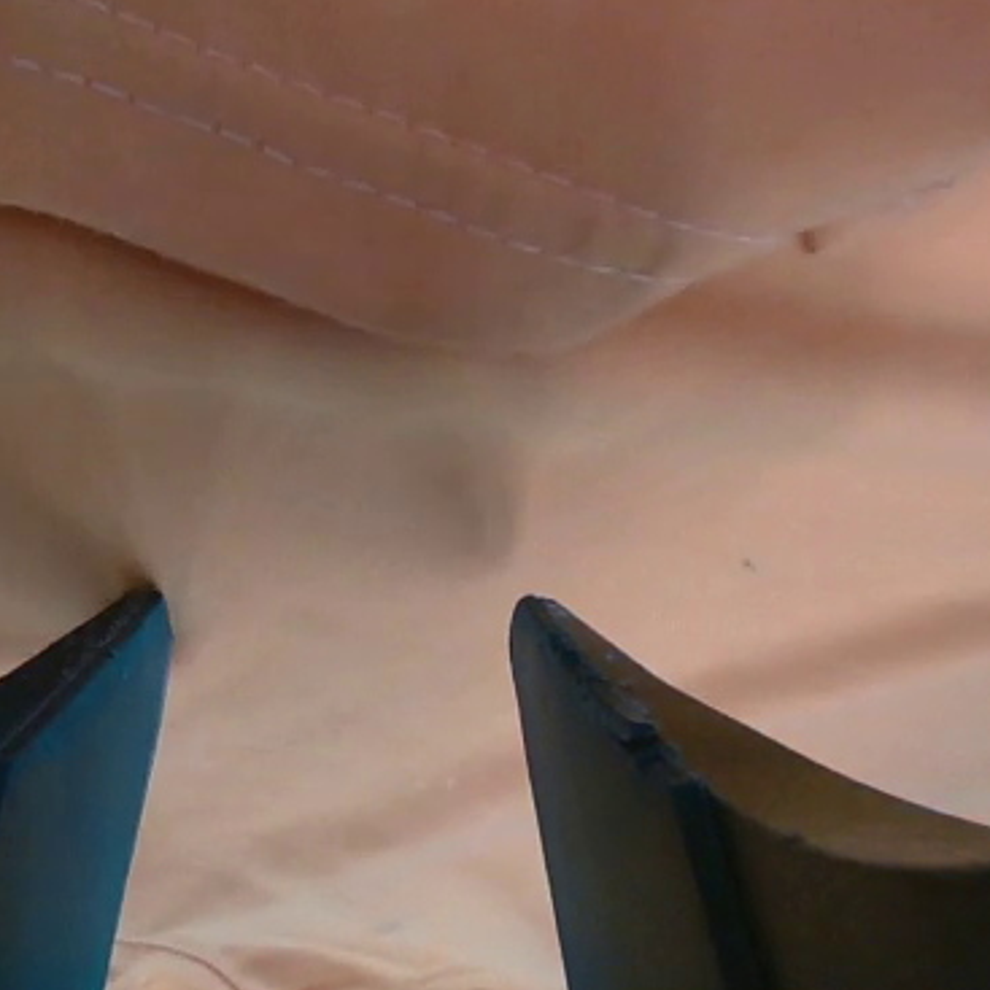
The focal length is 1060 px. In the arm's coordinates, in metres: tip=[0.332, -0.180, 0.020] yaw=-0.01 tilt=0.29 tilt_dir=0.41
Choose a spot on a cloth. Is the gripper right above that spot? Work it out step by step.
Cloth: at (12, 219)
Where the gripper would land: (318, 581)
Error right in the image ~ -0.031 m
Error up in the image ~ 0.062 m
Image right, in the arm's axes = (cos(yaw), sin(yaw)) = (cos(-0.01), sin(-0.01)) = (1.000, -0.010)
Image up, in the arm's axes = (-sin(yaw), cos(yaw)) = (0.010, 1.000)
Move = error right * image right + error up * image up = -0.031 * (1.000, -0.010) + 0.062 * (0.010, 1.000) = (-0.030, 0.062) m
Goal = tip + move = (0.332, -0.180) + (-0.030, 0.062) = (0.302, -0.118) m
Length of the move = sqrt((-0.030)**2 + 0.062**2) = 0.069 m
Lined up (within 0.02 m)? 0.069 >= 0.02, so no
